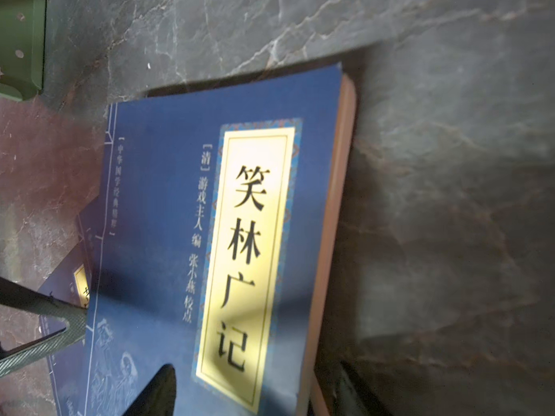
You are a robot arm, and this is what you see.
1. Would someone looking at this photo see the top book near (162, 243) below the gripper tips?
no
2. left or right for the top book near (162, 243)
left
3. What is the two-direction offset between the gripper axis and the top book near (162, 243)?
left 1.7 inches, up 1.0 inches
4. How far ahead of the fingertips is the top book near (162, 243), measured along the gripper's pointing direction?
1.9 inches
